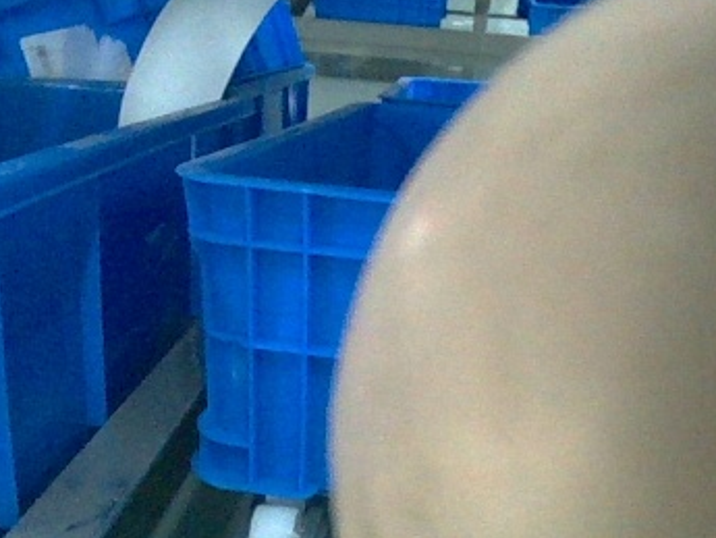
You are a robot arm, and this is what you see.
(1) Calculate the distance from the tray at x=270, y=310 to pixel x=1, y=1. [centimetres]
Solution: Around 57.1 cm.
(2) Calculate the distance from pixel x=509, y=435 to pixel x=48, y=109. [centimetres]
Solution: Around 77.5 cm.
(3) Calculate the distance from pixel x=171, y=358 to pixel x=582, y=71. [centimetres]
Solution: Around 48.7 cm.
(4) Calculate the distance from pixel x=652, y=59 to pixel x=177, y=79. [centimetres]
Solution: Around 70.7 cm.
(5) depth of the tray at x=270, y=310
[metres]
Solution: The depth is 0.392 m.
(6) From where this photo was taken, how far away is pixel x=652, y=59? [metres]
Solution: About 0.059 m from the camera.
